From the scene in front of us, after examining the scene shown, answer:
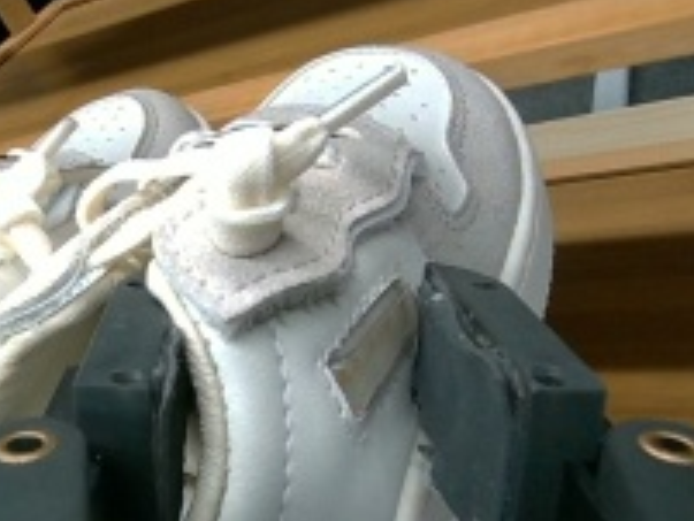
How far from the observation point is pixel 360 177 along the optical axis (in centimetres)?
11.7

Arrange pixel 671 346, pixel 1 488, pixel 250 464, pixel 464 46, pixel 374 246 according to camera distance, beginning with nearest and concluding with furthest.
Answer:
1. pixel 1 488
2. pixel 250 464
3. pixel 374 246
4. pixel 464 46
5. pixel 671 346

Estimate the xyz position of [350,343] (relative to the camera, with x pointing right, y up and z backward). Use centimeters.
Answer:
(0.0, -1.0, -9.3)

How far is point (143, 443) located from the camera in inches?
2.83

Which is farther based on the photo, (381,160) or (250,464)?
(381,160)

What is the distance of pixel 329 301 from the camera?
0.308ft

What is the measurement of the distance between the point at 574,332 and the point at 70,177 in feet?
0.891

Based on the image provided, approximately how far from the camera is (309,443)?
85 millimetres

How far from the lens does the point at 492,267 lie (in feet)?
0.430

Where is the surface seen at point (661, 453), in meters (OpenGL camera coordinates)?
(0.028, -0.018, -0.073)

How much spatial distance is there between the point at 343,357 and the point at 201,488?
0.023m

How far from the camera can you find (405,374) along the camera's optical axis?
99mm

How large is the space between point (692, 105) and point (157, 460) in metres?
0.465

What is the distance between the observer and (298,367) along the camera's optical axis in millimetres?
88

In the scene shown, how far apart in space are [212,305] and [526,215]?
0.077 meters

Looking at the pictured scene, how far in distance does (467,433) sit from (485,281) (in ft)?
0.075

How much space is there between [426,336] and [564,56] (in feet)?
0.357

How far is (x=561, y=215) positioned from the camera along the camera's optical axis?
0.429 m

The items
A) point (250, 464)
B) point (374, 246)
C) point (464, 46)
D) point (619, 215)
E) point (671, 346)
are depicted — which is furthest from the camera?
point (619, 215)

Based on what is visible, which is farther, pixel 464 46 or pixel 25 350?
pixel 464 46

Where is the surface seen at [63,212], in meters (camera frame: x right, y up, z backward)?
(-0.053, 0.009, -0.134)

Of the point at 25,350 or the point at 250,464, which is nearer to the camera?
the point at 250,464

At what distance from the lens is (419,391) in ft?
0.319
